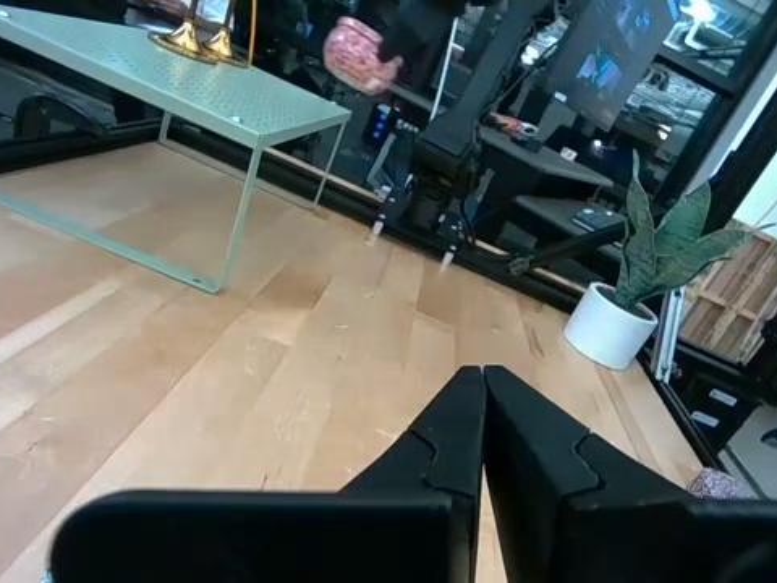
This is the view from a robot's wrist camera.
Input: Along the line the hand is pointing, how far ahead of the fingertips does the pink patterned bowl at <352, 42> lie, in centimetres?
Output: 38.2 centimetres.
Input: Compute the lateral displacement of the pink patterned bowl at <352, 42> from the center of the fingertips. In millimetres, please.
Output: 77 millimetres left.
